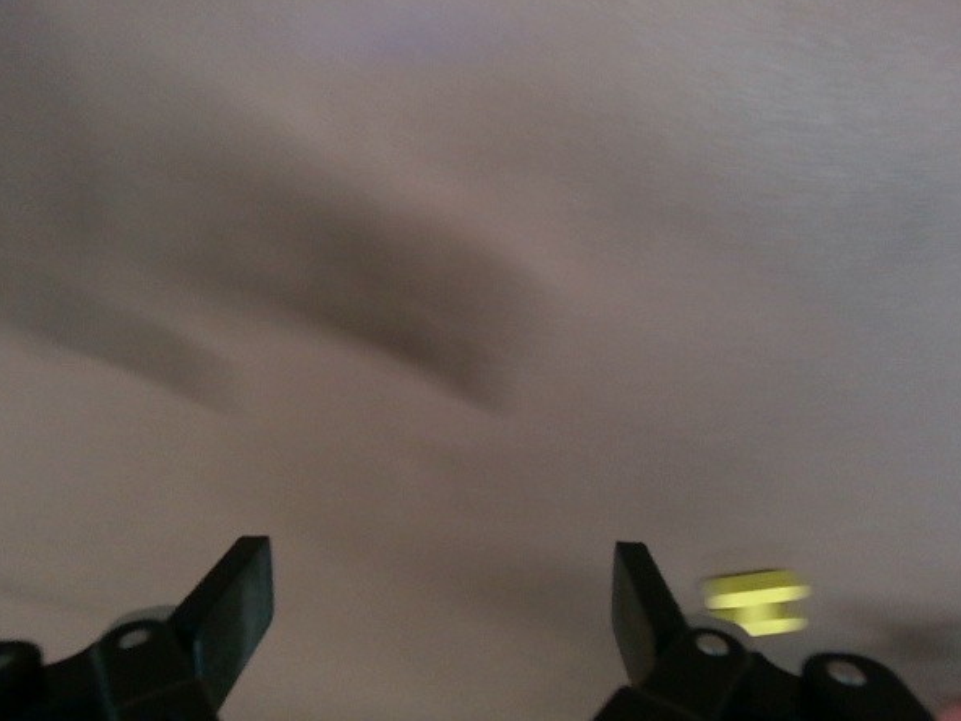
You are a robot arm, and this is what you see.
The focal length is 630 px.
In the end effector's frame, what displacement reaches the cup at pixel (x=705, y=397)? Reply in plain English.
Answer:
I don't see any cup in this image.
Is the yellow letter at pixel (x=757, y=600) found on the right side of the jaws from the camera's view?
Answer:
Yes
